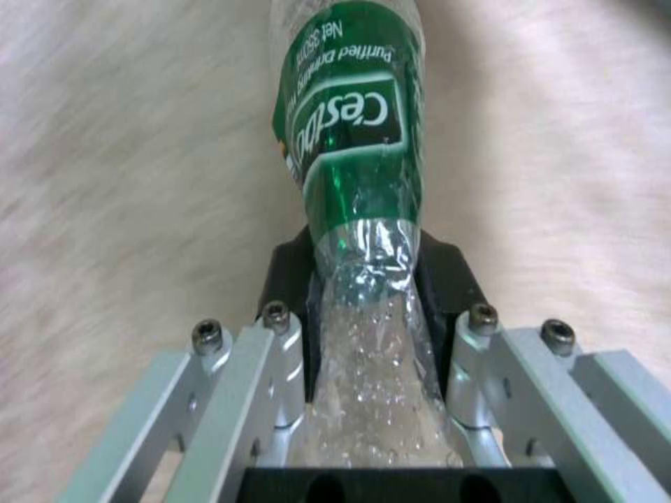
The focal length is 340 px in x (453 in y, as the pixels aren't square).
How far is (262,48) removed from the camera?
21.1cm

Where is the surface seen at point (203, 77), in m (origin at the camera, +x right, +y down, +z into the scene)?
(-0.074, -0.073, 0.189)

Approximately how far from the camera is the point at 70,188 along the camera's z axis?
0.142 metres

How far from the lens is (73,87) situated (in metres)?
0.160

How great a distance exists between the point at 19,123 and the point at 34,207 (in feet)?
0.111

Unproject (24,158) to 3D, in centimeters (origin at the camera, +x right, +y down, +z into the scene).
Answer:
(-13.0, -2.9, 14.1)

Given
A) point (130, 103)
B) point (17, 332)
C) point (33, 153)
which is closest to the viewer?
point (17, 332)

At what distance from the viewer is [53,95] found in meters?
0.155

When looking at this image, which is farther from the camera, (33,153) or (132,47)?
(132,47)

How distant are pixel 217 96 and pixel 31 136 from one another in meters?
0.083

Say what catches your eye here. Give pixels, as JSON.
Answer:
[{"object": "bottle", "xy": [354, 161]}]

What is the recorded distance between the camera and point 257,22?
218 millimetres

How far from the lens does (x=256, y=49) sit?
0.209 meters

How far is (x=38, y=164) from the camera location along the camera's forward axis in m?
0.142

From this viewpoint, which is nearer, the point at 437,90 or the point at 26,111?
the point at 26,111

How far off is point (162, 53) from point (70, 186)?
0.250 feet

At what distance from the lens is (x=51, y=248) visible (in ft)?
0.432
